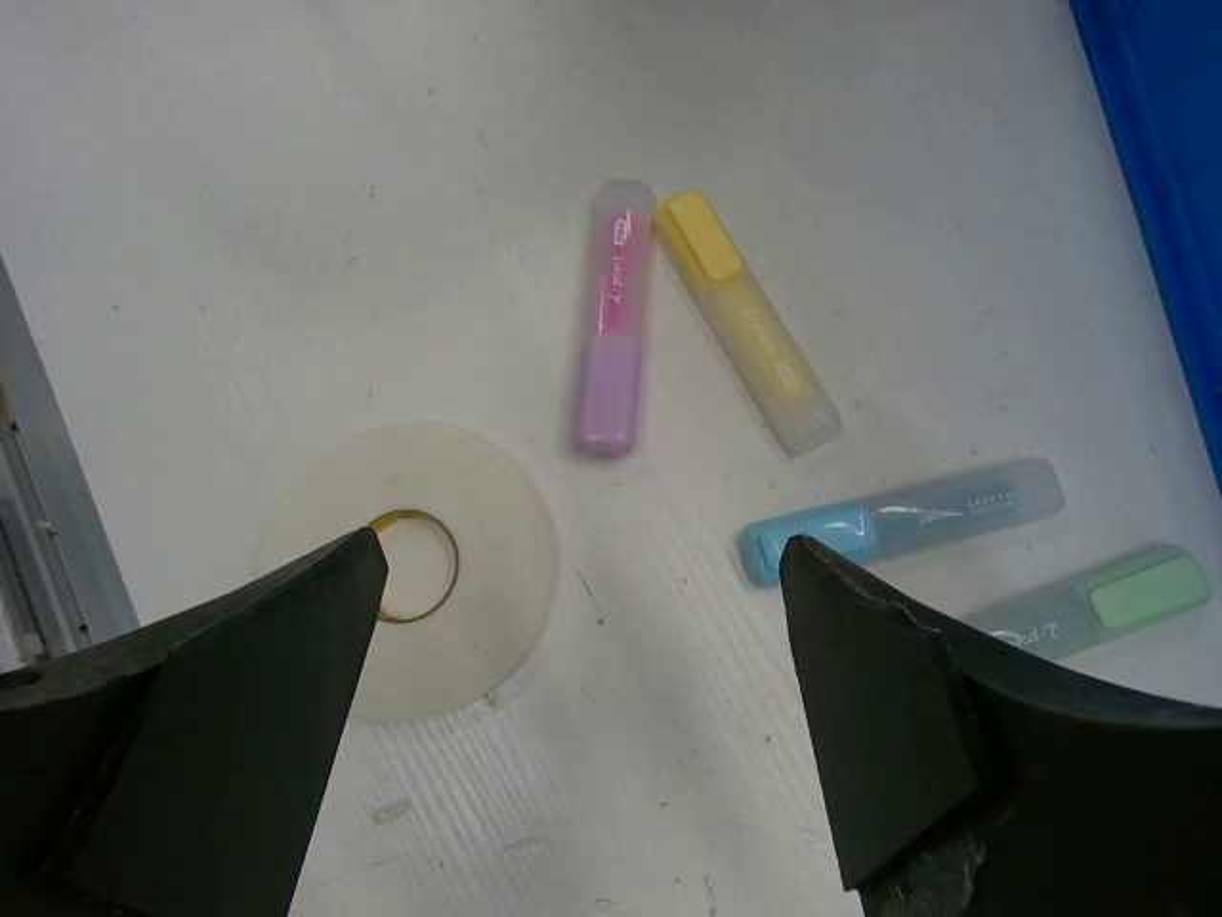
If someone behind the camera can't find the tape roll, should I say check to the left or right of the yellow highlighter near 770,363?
left
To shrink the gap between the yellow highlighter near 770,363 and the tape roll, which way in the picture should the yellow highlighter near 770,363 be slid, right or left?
left
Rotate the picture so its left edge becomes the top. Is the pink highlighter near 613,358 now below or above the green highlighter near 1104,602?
above
